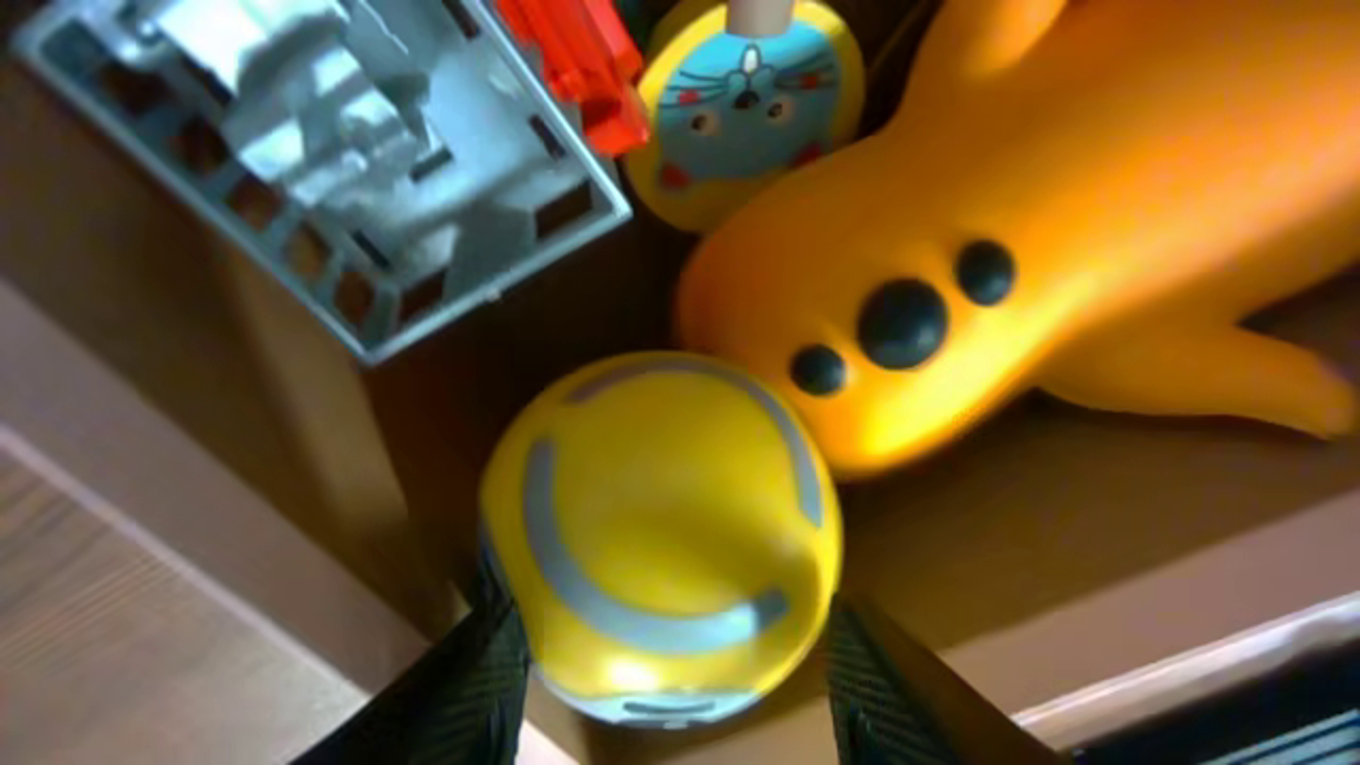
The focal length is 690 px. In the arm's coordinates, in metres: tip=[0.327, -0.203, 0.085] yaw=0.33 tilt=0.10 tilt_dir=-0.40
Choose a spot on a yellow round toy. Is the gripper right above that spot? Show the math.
Yellow round toy: pixel (753, 98)
Where the gripper would land: (675, 627)
Gap right in the picture ≈ 0.017 m
Gap up in the picture ≈ 0.060 m
Picture right, in the arm's axes = (cos(yaw), sin(yaw)) = (cos(0.33), sin(0.33)) = (0.946, 0.324)
Picture up, in the arm's axes = (-sin(yaw), cos(yaw)) = (-0.324, 0.946)
Move = gap right × picture right + gap up × picture up = 0.017 × (0.946, 0.324) + 0.060 × (-0.324, 0.946) = (-0.003, 0.062) m
Target = tip + move = (0.327, -0.203) + (-0.003, 0.062) = (0.324, -0.141) m
Distance to move = √((-0.003)² + 0.062²) = 0.062 m
Lined up (within 0.02 m)? 0.062 ≥ 0.02, so no
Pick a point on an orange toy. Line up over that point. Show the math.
Orange toy: pixel (1097, 194)
Where the gripper would land: (675, 627)
Gap right in the picture ≈ 0.065 m
Gap up in the picture ≈ 0.051 m
Picture right, in the arm's axes = (cos(yaw), sin(yaw)) = (cos(0.33), sin(0.33)) = (0.946, 0.324)
Picture up, in the arm's axes = (-sin(yaw), cos(yaw)) = (-0.324, 0.946)
Move = gap right × picture right + gap up × picture up = 0.065 × (0.946, 0.324) + 0.051 × (-0.324, 0.946) = (0.045, 0.069) m
Target = tip + move = (0.327, -0.203) + (0.045, 0.069) = (0.372, -0.134) m
Distance to move = √(0.045² + 0.069²) = 0.082 m
Lined up already (within 0.02 m)? 0.082 ≥ 0.02, so no
